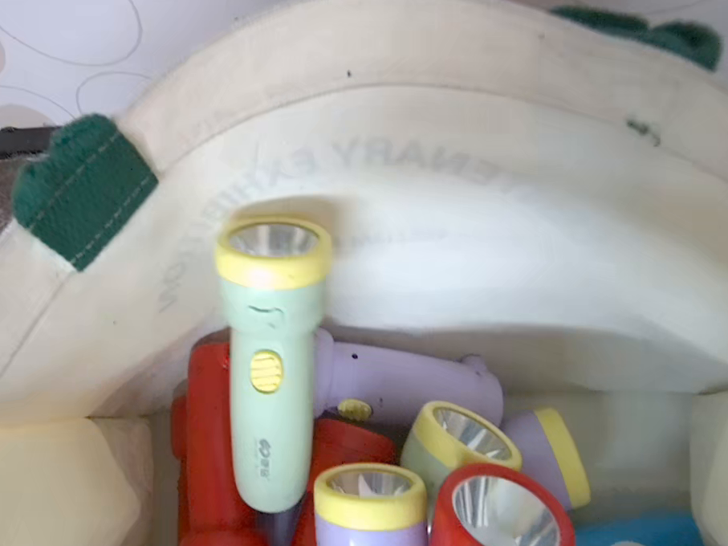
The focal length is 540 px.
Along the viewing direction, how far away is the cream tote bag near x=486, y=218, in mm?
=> 212 mm
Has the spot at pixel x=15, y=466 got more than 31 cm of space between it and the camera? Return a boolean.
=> False
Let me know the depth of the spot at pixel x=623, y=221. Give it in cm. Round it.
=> 19 cm
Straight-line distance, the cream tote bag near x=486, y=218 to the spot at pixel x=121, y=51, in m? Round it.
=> 0.28 m
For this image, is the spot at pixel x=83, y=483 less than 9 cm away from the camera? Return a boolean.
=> False
